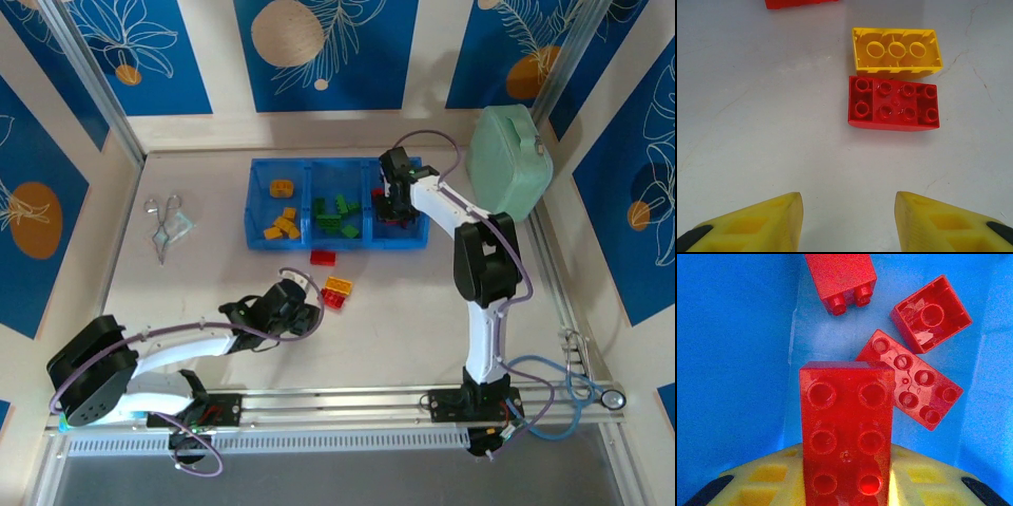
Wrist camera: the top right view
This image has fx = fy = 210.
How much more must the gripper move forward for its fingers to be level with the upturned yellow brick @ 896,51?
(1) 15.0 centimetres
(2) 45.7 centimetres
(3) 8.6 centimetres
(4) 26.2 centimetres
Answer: 3
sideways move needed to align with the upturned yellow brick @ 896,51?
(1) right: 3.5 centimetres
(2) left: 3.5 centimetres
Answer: 1
